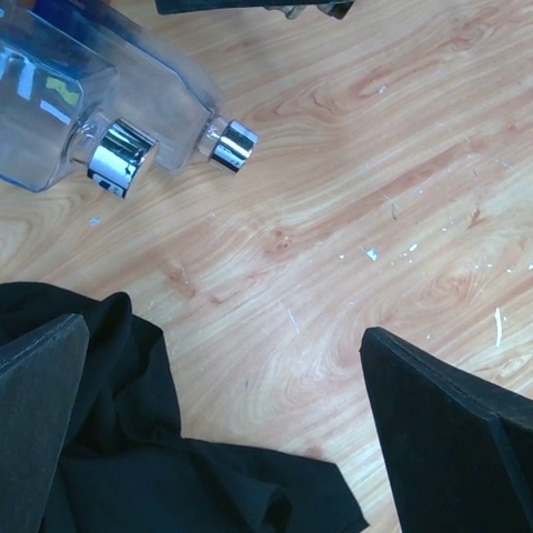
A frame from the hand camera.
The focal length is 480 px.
<question>Measuring x from the photo's centre, increasing to the left, is the bottle at pixel (50, 89)'s horizontal error negative or positive?
1. negative
2. positive</question>
<answer>2</answer>
<question>From the camera's perspective, if the gripper moves sideways to knock the bottle at pixel (50, 89) aside, is the gripper side farthest from the bottle at pixel (50, 89) its left or right?
1. left
2. right</question>
<answer>2</answer>
